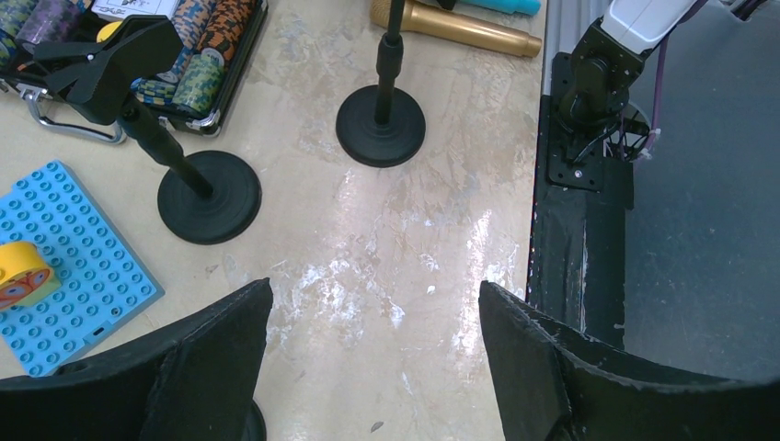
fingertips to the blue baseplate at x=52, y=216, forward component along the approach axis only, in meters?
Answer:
About 0.20 meters along the axis.
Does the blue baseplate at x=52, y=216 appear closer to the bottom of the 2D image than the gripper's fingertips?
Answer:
No.
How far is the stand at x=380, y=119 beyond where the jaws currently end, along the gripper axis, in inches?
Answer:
Close to 13 inches.
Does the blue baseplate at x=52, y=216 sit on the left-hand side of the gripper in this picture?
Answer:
Yes
